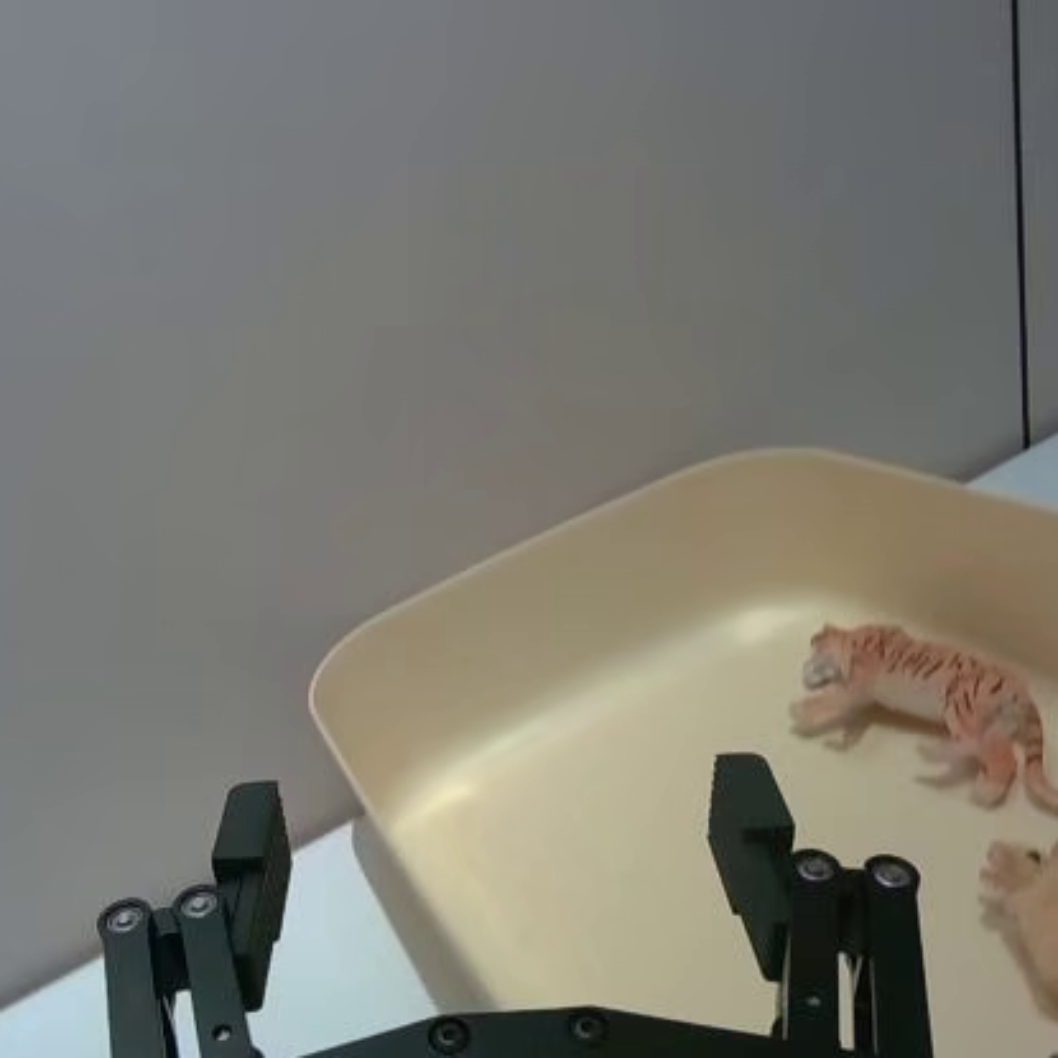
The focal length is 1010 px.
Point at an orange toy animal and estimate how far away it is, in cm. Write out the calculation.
Location: (873, 664)
Opposite edges: (943, 761), (983, 661)
Size in pixels = √((983 − 943)² + (761 − 661)²) = 108 px
Real size ≈ 3.8 cm
Depth = focal length × real size ÷ size in pixels = 1010 × 3.8 ÷ 108 = 35.5 cm
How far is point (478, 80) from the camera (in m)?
0.358
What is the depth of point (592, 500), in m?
0.439
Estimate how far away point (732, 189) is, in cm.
42.0
